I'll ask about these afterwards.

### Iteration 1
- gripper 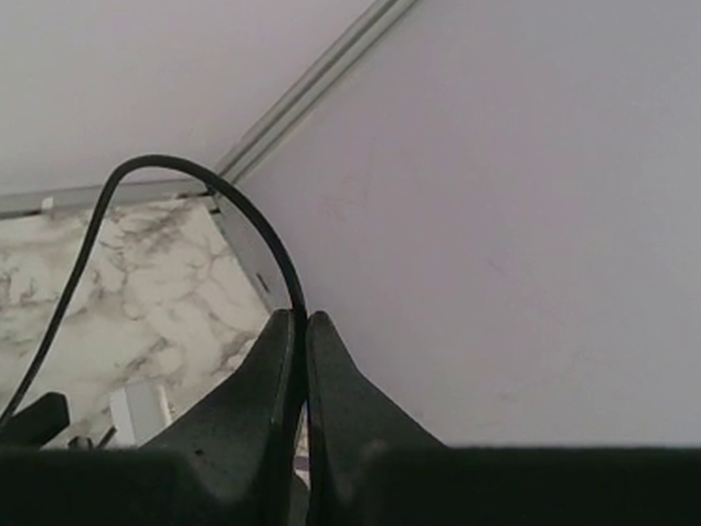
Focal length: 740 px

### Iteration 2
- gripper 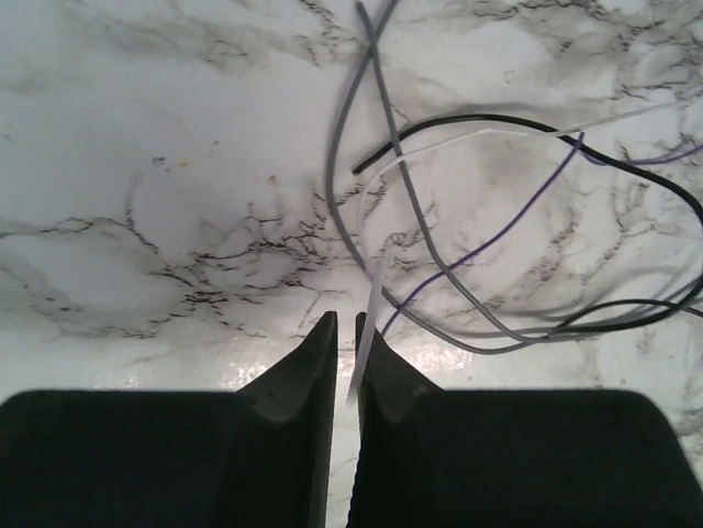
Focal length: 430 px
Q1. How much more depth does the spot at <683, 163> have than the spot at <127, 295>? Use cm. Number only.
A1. 7.3

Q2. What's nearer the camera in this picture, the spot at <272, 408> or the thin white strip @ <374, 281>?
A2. spot at <272, 408>

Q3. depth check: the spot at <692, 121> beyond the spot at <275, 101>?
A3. Yes.

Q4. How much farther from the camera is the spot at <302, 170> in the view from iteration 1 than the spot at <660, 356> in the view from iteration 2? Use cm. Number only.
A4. 73.8

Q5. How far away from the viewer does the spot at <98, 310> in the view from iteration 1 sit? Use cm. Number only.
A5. 76.1

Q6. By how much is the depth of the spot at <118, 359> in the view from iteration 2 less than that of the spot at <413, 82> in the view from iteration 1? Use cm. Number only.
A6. 72.9

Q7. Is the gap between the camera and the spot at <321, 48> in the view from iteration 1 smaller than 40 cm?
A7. No.

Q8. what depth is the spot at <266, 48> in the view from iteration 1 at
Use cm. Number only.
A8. 82.4

